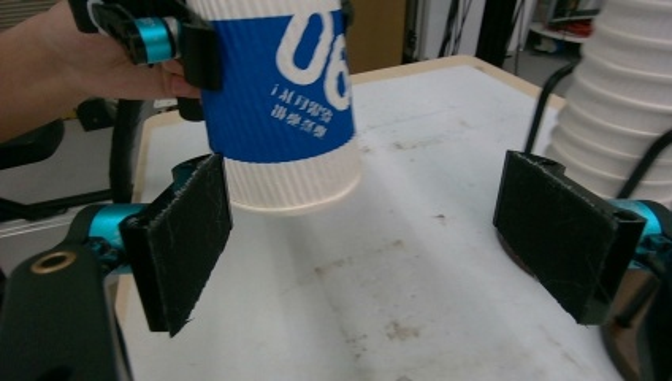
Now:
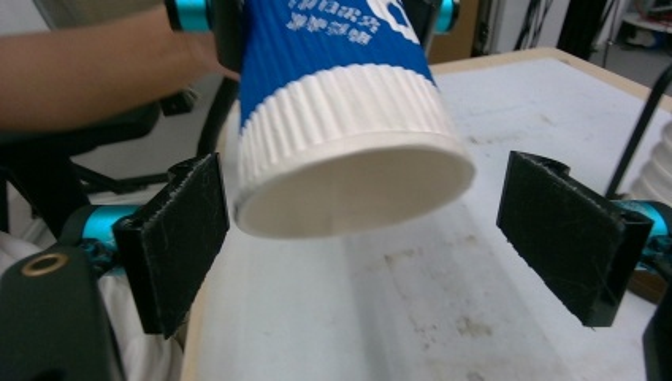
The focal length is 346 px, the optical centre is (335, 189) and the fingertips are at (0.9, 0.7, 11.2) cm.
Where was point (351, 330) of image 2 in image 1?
[281, 350]
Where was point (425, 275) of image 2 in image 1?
[355, 284]
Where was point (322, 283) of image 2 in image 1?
[251, 303]
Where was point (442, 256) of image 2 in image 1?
[371, 263]
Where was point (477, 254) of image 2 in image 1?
[404, 258]
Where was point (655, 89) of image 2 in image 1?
[545, 89]
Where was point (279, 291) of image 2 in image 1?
[206, 317]
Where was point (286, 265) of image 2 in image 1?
[212, 289]
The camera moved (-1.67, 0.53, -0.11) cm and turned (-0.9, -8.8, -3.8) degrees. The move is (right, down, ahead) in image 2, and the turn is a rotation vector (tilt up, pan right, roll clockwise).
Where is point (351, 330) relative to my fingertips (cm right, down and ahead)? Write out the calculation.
In image 1: (281, 350)
Lens distortion: small
Corrected for the turn = (281, 350) rotated by (0.9, 8.8, 3.8) degrees = (325, 339)
Parallax in x = 325 − 351 = -26 px
Pixels from centre = 325 − 335 = -10 px
Depth = (focal length × move right − pixels from centre × move ahead) ÷ parallax = (346 × (-1.67) − (-10) × (-0.11)) ÷ (-26) = (-577.82 − 1.1) ÷ (-26) = -578.92 ÷ (-26) = 22.3 cm
Right of the camera = (x − centre x) × depth ÷ focal length = (351 − 335) × 22.3 ÷ 346 = 1.0 cm
Down from the camera = (y − centre y) × depth ÷ focal length = (330 − 189) × 22.3 ÷ 346 = 9.1 cm
Offset = (right, down, depth) − fingertips = (1.0, 9.1, 22.3) − (0.9, 0.7, 11.2) = (0.1, 8.4, 11.1) cm
Between the fingers? no
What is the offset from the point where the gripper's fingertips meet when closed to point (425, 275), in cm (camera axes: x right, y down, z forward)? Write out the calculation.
In image 1: (355, 284)
Lens distortion: small
Corrected for the turn = (355, 284) rotated by (0.9, 8.8, 3.8) degrees = (403, 283)
Parallax in x = 403 − 425 = -22 px
Pixels from centre = 403 − 335 = 68 px
Depth = (focal length × move right − pixels from centre × move ahead) ÷ parallax = (346 × (-1.67) − 68 × (-0.11)) ÷ (-22) = (-577.82 − (-7.48)) ÷ (-22) = -570.34 ÷ (-22) = 25.9 cm
Right of the camera = (x − centre x) × depth ÷ focal length = (425 − 335) × 25.9 ÷ 346 = 6.7 cm
Down from the camera = (y − centre y) × depth ÷ focal length = (275 − 189) × 25.9 ÷ 346 = 6.4 cm
Offset = (right, down, depth) − fingertips = (6.7, 6.4, 25.9) − (0.9, 0.7, 11.2) = (5.8, 5.7, 14.7) cm
Between the fingers? no
